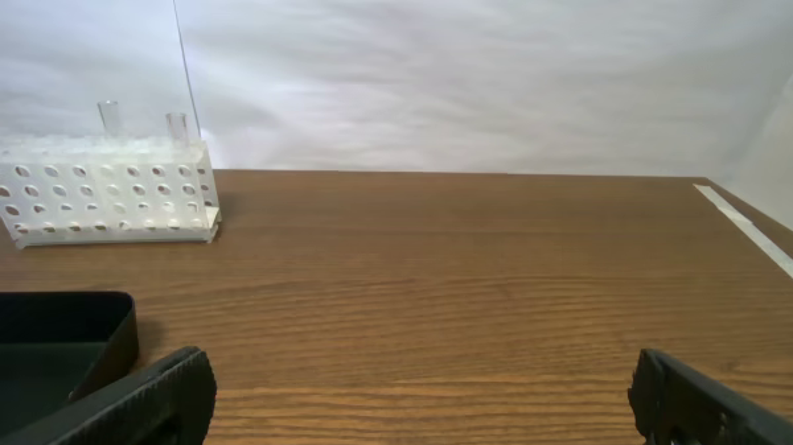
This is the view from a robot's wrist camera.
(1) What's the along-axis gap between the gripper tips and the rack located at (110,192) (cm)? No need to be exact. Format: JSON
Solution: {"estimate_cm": 28}
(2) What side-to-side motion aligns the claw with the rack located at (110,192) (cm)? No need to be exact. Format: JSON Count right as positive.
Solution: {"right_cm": -31}
